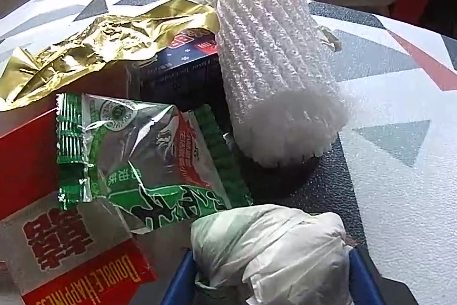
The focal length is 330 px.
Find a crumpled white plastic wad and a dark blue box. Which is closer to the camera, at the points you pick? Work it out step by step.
Crumpled white plastic wad: pixel (273, 258), depth ≈ 10.4 cm
Dark blue box: pixel (184, 63), depth ≈ 18.5 cm
Compare the depths: 10.4 < 18.5
Answer: crumpled white plastic wad
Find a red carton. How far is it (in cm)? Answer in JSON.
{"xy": [62, 237], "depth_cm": 10.2}
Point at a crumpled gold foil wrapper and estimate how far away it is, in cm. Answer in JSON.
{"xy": [99, 53], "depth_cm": 12.8}
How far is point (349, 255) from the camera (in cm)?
11.3
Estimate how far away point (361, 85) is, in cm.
25.2
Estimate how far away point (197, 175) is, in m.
0.14
